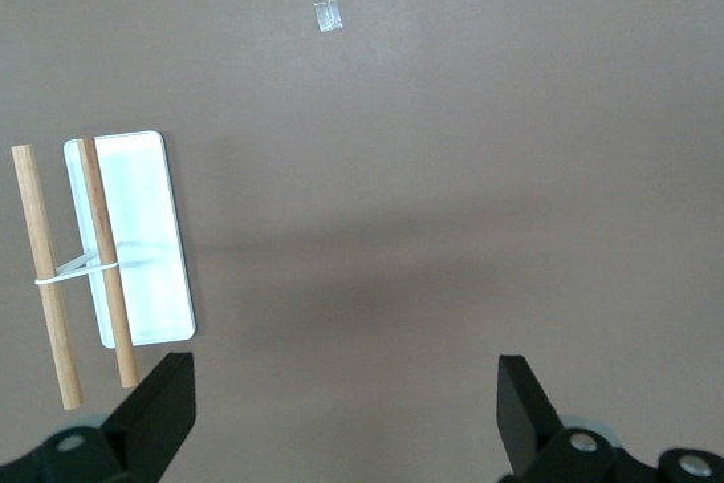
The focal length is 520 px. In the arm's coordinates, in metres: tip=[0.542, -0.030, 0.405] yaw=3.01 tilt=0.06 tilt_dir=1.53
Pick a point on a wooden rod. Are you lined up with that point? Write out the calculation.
Wooden rod: pixel (24, 157)
Spot straight below the gripper: (369, 170)
Error right in the image: about -0.289 m
Error up in the image: about 0.038 m
Image right, in the arm's axes = (cos(yaw), sin(yaw)) = (cos(3.01), sin(3.01)) = (-0.991, 0.131)
Image up, in the arm's axes = (-sin(yaw), cos(yaw)) = (-0.131, -0.991)
Move = error right * image right + error up * image up = -0.289 * (-0.991, 0.131) + 0.038 * (-0.131, -0.991) = (0.281, -0.076) m
Target = tip + move = (0.542, -0.030) + (0.281, -0.076) = (0.823, -0.106) m
Distance to move = sqrt(0.281^2 + (-0.076)^2) = 0.291 m
Lined up (within 0.02 m)? 0.291 >= 0.02, so no
